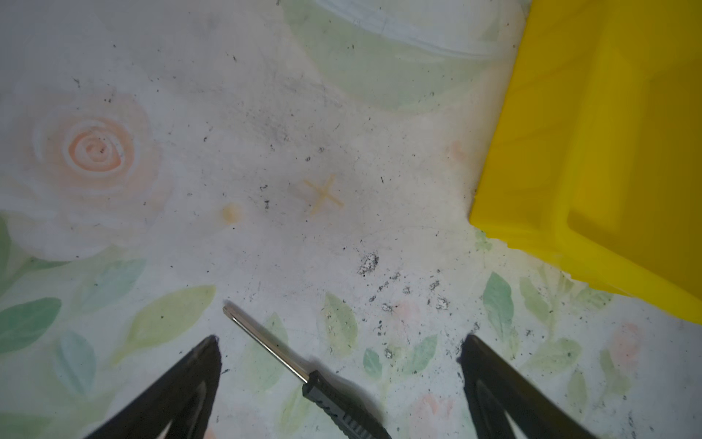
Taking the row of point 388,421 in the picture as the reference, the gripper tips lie above it.
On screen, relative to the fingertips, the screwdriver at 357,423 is lower.
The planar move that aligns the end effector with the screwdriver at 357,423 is 0.01 m to the right and 0.10 m down.
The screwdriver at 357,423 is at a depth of 0.16 m.
